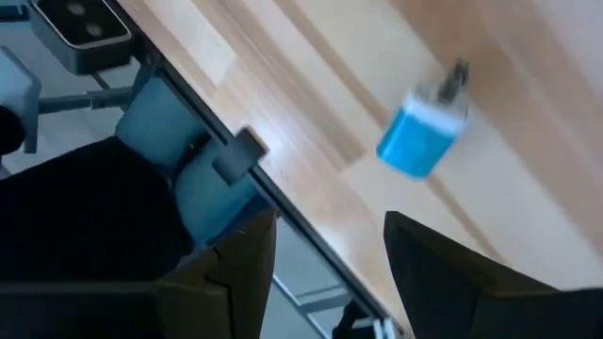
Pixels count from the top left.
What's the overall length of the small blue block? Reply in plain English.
The overall length of the small blue block works out to 5.6 cm.

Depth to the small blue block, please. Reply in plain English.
The small blue block appears at a camera distance of 13.0 cm.

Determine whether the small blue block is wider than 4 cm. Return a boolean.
false

